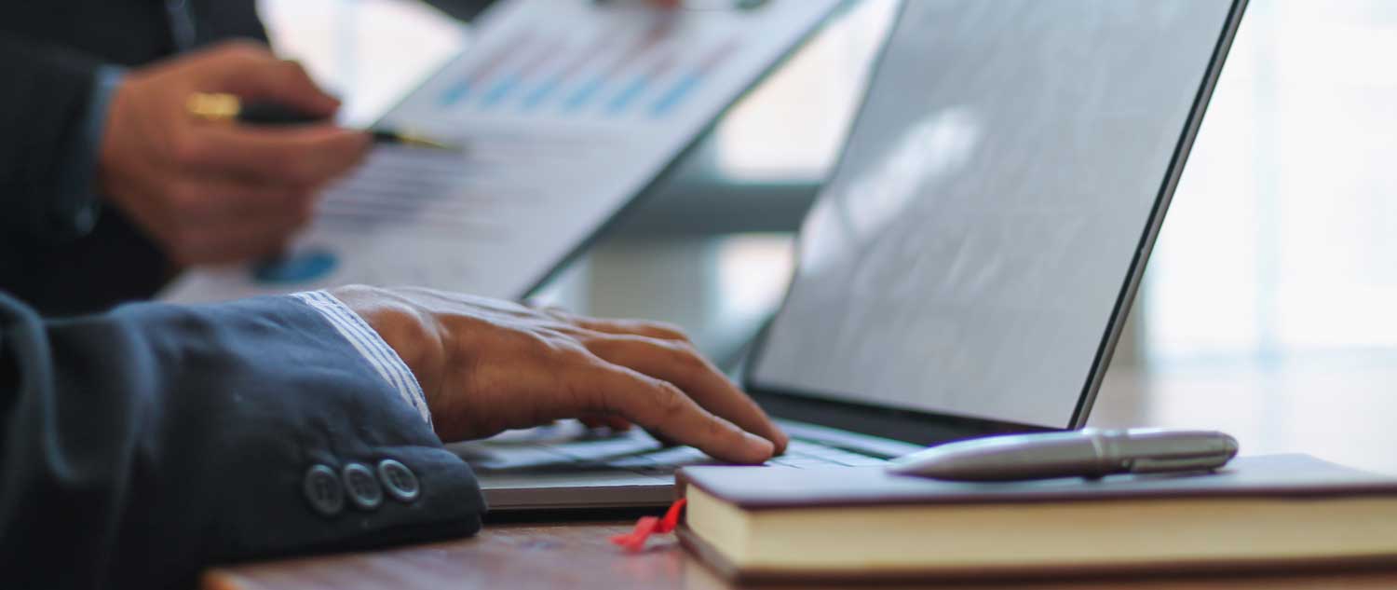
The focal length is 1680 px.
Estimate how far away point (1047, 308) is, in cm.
82.3
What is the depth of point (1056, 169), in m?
0.86
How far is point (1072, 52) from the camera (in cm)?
90.6
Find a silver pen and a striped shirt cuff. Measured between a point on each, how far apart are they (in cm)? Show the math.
Silver pen: at (1072, 453), depth: about 60.8 cm
Striped shirt cuff: at (369, 349), depth: about 72.8 cm
Gap across the image: about 28.1 cm
Depth gap = 72.8 - 60.8 = 12.0 cm
Straight-line distance = sqrt(gap across the image^2 + depth gap^2) = sqrt(28.1^2 + 12.0^2) = 30.6 cm
